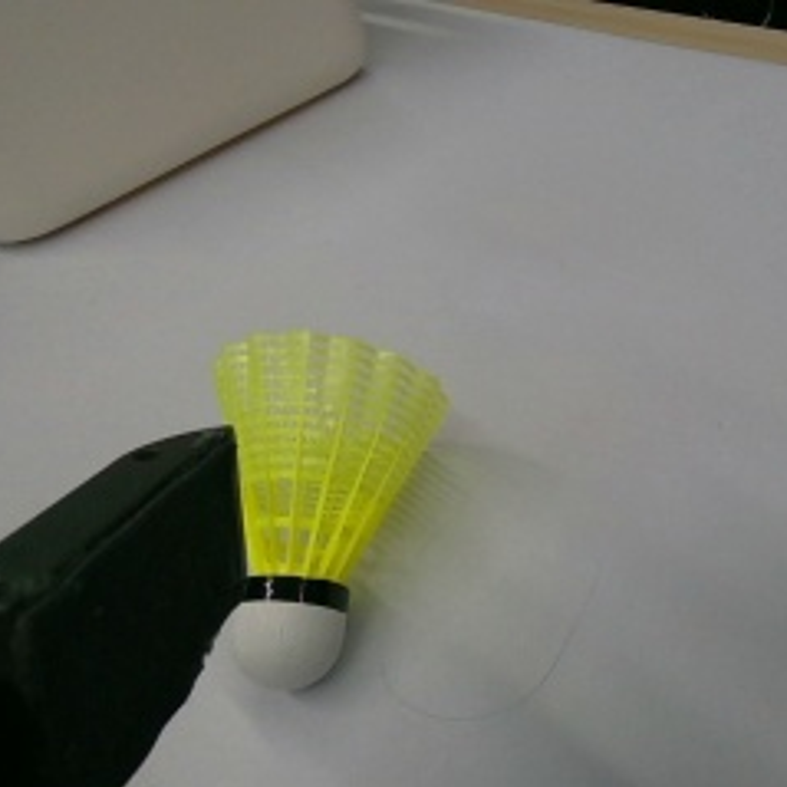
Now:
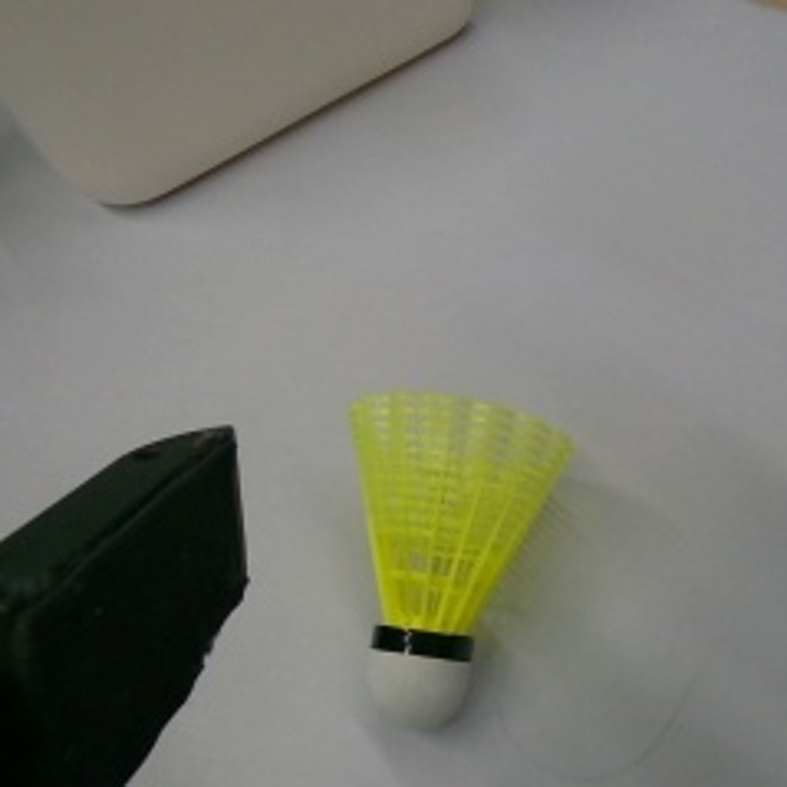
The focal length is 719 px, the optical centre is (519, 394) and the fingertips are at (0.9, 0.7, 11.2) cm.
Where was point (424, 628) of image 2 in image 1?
[290, 574]
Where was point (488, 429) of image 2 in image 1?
[348, 364]
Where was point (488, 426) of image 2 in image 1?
[347, 361]
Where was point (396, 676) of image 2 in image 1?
[259, 624]
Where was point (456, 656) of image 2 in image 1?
[327, 604]
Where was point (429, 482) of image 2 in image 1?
[289, 421]
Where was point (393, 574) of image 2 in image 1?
[257, 523]
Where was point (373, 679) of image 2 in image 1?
[237, 632]
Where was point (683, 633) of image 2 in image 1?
[570, 572]
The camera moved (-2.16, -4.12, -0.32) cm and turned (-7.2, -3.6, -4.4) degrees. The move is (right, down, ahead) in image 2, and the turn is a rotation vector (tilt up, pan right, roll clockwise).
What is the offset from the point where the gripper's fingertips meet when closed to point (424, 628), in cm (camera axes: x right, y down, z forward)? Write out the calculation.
In image 1: (290, 574)
Lens distortion: small
With the camera's turn undone = (290, 574) rotated by (7.2, 3.6, 4.4) degrees = (334, 463)
Disparity in y = 463 - 628 = -165 px
Pixels from centre = 463 - 394 = 69 px
Depth = (focal length * move down - pixels from centre * move ahead) / disparity = (719 * (-4.12) - 69 * (-0.32)) / (-165) = (-2962.28 - (-22.08)) / (-165) = -2940.2 / (-165) = 17.8 cm
Right of the camera = (x - centre x) * depth / focal length = (424 - 519) * 17.8 / 719 = -2.4 cm
Down from the camera = (y - centre y) * depth / focal length = (628 - 394) * 17.8 / 719 = 5.8 cm
From the fingertips = (right, down, depth) - fingertips = (-2.4, 5.8, 17.8) - (0.9, 0.7, 11.2) = (-3.3, 5.1, 6.6) cm
If I closed now, would that point be between the fingertips? no
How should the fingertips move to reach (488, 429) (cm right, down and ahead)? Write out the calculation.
In image 1: (348, 364)
Lens distortion: small
With the camera's turn undone = (348, 364) rotated by (7.2, 3.6, 4.4) degrees = (399, 262)
Disparity in y = 262 - 429 = -167 px
Pixels from centre = 262 - 394 = -132 px
Depth = (focal length * move down - pixels from centre * move ahead) / disparity = (719 * (-4.12) - (-132) * (-0.32)) / (-167) = (-2962.28 - 42.24) / (-167) = -3004.52 / (-167) = 18.0 cm
Right of the camera = (x - centre x) * depth / focal length = (488 - 519) * 18.0 / 719 = -0.8 cm
Down from the camera = (y - centre y) * depth / focal length = (429 - 394) * 18.0 / 719 = 0.9 cm
From the fingertips = (right, down, depth) - fingertips = (-0.8, 0.9, 18.0) - (0.9, 0.7, 11.2) = (-1.7, 0.2, 6.8) cm
If I closed now, would that point be between the fingertips? no
